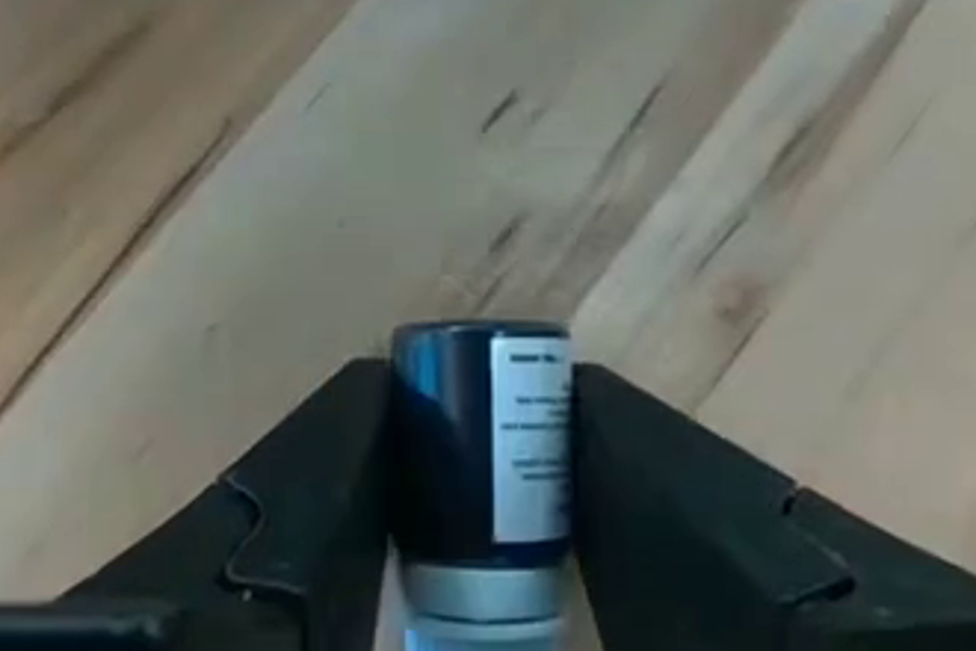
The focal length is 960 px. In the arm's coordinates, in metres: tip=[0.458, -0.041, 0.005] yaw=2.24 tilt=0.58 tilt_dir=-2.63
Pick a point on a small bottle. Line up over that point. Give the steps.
Small bottle: pixel (483, 371)
Spot straight below the gripper: (488, 414)
Offset right in the image ≈ -0.005 m
Offset up in the image ≈ 0.003 m
Image right, in the arm's axes = (cos(yaw), sin(yaw)) = (cos(2.24), sin(2.24)) = (-0.620, 0.784)
Image up, in the arm's axes = (-sin(yaw), cos(yaw)) = (-0.784, -0.620)
Move = offset right · image right + offset up · image up = -0.005 · (-0.620, 0.784) + 0.003 · (-0.784, -0.620) = (0.001, -0.006) m
New position = tip + move = (0.458, -0.041) + (0.001, -0.006) = (0.459, -0.047) m
Length of the move = √(0.001² + (-0.006)²) = 0.006 m
Already lined up (within 0.02 m)? 0.006 < 0.02, so yes
